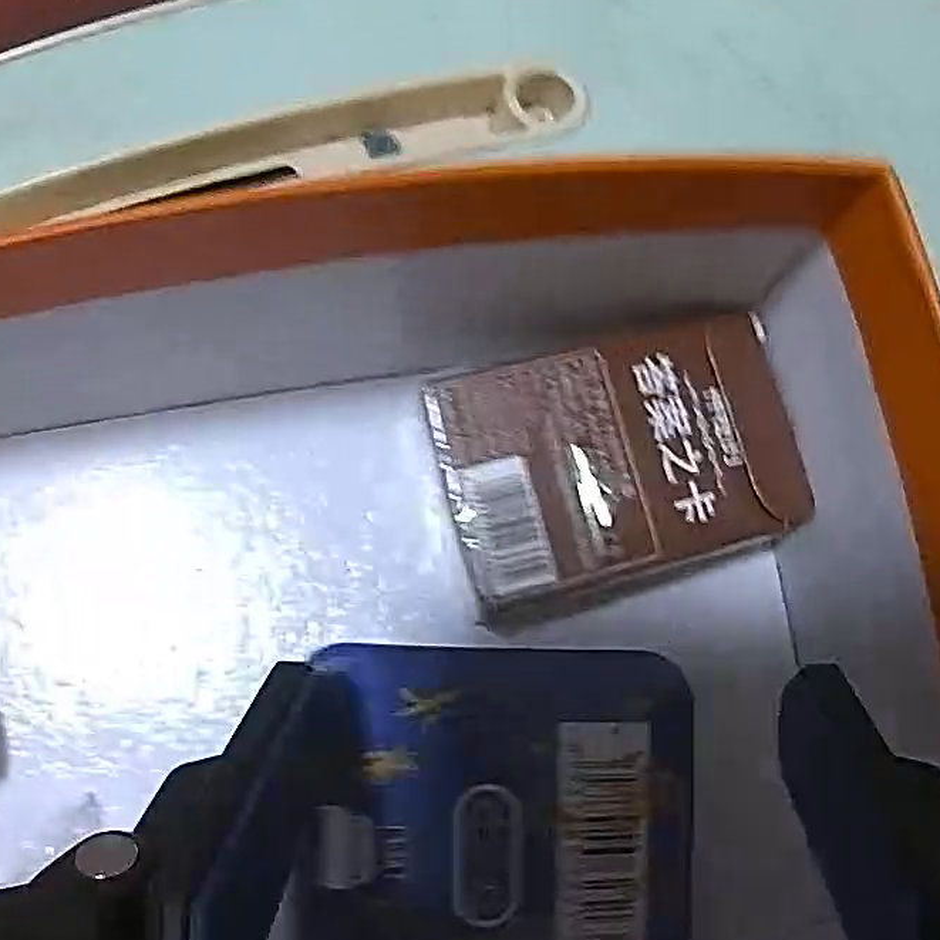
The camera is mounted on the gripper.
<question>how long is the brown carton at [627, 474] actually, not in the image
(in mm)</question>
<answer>~65 millimetres</answer>
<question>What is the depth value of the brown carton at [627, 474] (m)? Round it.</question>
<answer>~0.15 metres</answer>
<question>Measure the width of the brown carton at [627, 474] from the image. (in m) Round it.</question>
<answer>~0.04 metres</answer>
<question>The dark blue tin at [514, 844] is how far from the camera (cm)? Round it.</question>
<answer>~14 centimetres</answer>
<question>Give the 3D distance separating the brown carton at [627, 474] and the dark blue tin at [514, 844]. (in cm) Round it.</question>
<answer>~7 centimetres</answer>
